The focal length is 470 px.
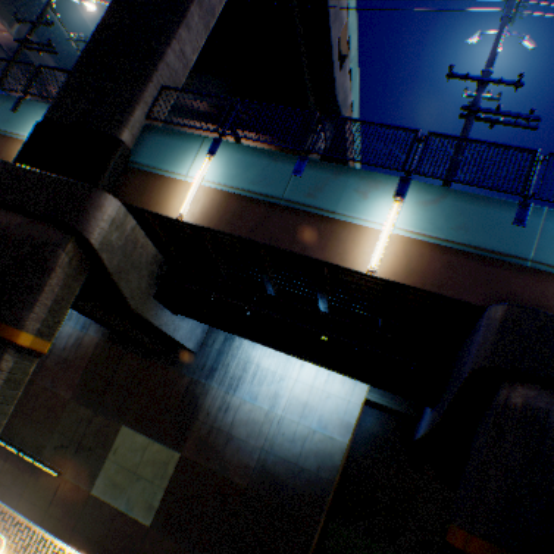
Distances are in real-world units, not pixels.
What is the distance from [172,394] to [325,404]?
6.49m

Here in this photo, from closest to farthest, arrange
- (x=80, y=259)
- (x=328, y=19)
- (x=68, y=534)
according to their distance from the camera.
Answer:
(x=80, y=259) → (x=68, y=534) → (x=328, y=19)

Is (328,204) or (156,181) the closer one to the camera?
(328,204)

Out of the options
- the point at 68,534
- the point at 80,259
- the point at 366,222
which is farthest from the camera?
the point at 68,534

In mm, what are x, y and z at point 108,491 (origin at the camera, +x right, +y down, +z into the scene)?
(-7064, 8946, 18514)

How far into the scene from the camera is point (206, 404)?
1921 cm

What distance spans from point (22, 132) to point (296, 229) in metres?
9.67

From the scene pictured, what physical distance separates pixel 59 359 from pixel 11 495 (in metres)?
6.20

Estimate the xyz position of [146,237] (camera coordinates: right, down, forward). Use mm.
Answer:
(-4050, -1181, 14182)

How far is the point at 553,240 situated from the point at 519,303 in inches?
61.5

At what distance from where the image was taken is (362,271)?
35.6 feet

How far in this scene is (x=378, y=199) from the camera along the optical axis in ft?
37.5

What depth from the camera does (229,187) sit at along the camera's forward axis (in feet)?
40.6

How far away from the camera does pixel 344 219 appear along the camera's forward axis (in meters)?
11.4

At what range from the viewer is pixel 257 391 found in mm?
19074

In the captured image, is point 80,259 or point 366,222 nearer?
point 366,222

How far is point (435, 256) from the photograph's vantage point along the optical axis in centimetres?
1070

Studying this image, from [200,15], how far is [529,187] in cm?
1068

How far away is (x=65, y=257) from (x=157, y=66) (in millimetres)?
6174

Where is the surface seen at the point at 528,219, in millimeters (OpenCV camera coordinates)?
(5294, -1178, 10620)

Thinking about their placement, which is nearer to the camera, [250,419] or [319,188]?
[319,188]

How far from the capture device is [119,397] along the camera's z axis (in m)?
20.0

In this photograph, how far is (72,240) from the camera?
12030 millimetres
